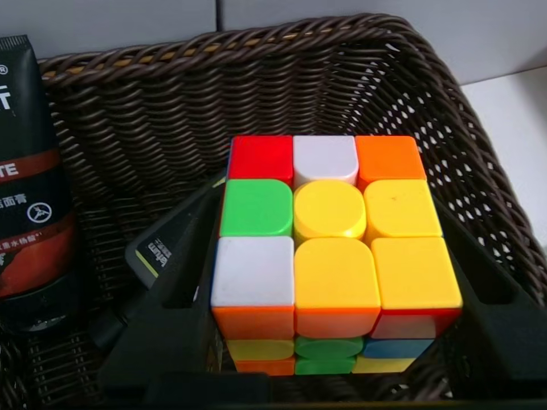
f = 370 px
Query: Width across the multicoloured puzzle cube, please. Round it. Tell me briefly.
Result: Best guess: 6 centimeters.
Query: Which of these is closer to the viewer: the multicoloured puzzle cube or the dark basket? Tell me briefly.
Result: The multicoloured puzzle cube, by the look of it.
